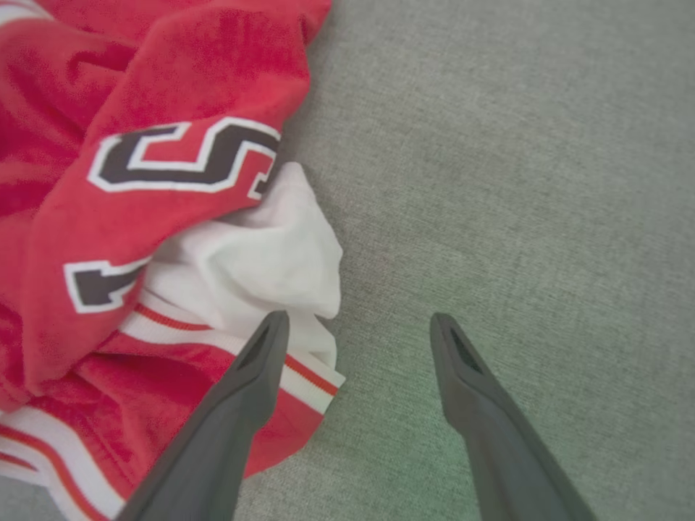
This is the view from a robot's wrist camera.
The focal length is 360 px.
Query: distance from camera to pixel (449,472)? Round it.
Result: 13 centimetres
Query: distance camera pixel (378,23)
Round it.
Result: 16 centimetres
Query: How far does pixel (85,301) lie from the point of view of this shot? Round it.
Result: 9 centimetres
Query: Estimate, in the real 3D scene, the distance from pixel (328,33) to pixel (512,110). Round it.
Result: 9 centimetres
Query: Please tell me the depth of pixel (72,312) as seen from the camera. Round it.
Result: 9 centimetres
